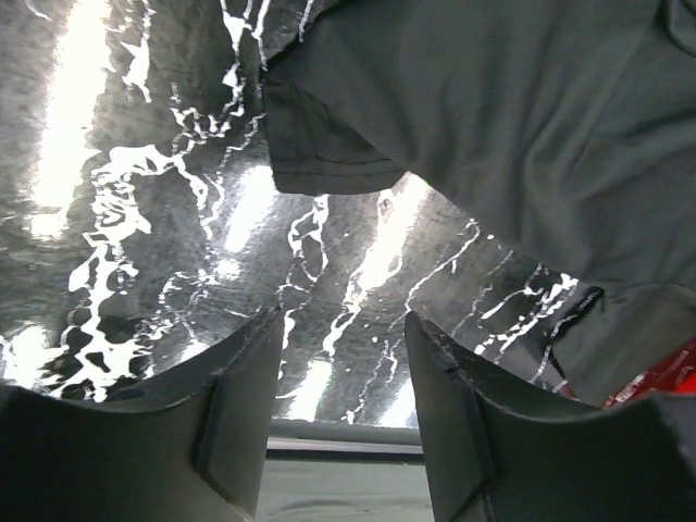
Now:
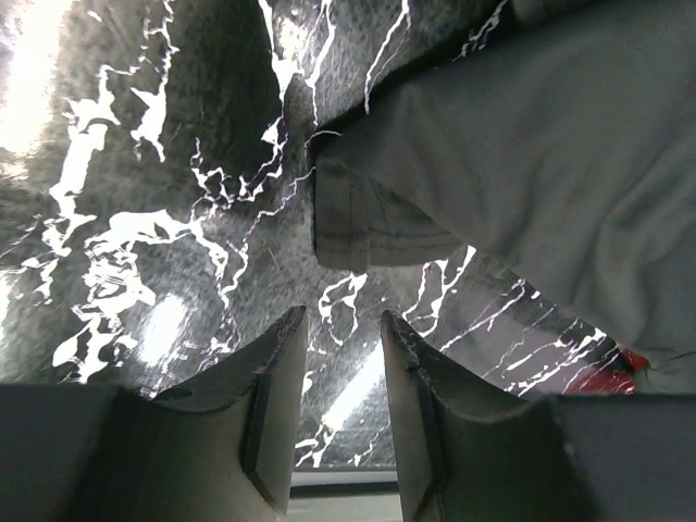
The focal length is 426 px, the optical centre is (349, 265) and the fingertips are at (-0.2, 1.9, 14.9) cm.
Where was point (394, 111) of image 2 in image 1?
[317, 39]
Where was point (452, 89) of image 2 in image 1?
[359, 17]
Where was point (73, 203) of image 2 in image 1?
[84, 139]
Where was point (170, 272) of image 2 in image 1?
[160, 202]
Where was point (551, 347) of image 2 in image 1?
[522, 295]
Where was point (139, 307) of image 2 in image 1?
[137, 235]
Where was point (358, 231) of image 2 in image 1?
[305, 156]
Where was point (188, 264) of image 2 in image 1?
[175, 195]
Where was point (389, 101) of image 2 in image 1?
[313, 32]
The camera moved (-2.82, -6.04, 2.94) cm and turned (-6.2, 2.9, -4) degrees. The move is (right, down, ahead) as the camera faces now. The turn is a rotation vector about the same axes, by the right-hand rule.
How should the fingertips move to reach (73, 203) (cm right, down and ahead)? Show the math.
Same point in image 1: (84, 139)
Lens distortion: small
Corrected for the turn = (84, 139) rotated by (6.2, -2.9, 4) degrees = (53, 61)
Shift in y = 61 - 203 = -142 px
Pixels from centre = 61 - 265 = -204 px
Depth = (focal length * move down - pixels from centre * move ahead) / shift = (426 * (-6.04) - (-204) * 2.94) / (-142) = (-2573.04 - (-599.76)) / (-142) = -1973.28 / (-142) = 13.9 cm
Right of the camera ~ -9.2 cm
Down from the camera ~ -2.0 cm
From the fingertips = (right, down, depth) - fingertips = (-9.2, -2.0, 13.9) - (-0.2, 1.9, 14.9) = (-9.0, -3.9, -1.0) cm
Between the fingers? no
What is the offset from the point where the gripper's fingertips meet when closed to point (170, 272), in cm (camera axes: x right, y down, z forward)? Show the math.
Same point in image 1: (160, 202)
Lens distortion: small
Corrected for the turn = (160, 202) rotated by (6.2, -2.9, 4) degrees = (135, 137)
Shift in y = 137 - 272 = -135 px
Pixels from centre = 137 - 265 = -128 px
Depth = (focal length * move down - pixels from centre * move ahead) / shift = (426 * (-6.04) - (-128) * 2.94) / (-135) = (-2573.04 - (-376.32)) / (-135) = -2196.72 / (-135) = 16.3 cm
Right of the camera = (x - centre x) * depth / focal length = (170 - 349) * 16.3 / 426 = -6.8 cm
Down from the camera = (y - centre y) * depth / focal length = (272 - 265) * 16.3 / 426 = 0.3 cm
From the fingertips = (right, down, depth) - fingertips = (-6.8, 0.3, 16.3) - (-0.2, 1.9, 14.9) = (-6.6, -1.6, 1.4) cm
Between the fingers? no
